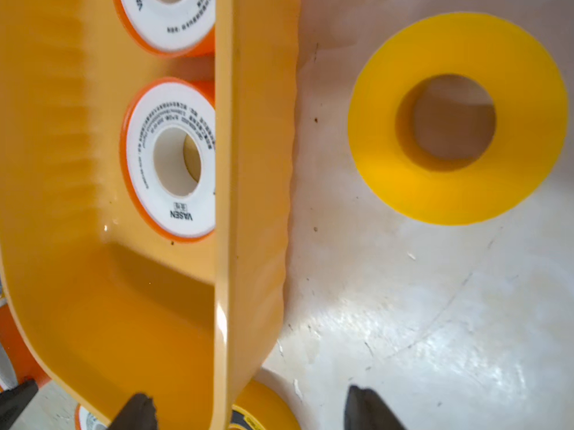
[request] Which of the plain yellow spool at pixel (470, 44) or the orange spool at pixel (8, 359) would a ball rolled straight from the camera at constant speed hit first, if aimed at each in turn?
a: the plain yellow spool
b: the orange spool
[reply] a: the plain yellow spool
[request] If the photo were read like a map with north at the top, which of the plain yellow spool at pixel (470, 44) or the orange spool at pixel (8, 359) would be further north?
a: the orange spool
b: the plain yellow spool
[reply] b: the plain yellow spool
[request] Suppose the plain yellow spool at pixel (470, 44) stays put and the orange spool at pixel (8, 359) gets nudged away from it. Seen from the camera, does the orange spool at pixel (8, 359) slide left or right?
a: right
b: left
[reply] b: left
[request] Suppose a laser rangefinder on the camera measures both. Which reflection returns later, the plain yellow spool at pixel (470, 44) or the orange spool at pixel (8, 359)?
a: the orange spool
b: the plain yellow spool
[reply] a: the orange spool
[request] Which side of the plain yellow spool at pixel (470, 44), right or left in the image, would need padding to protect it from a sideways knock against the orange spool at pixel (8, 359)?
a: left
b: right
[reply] a: left
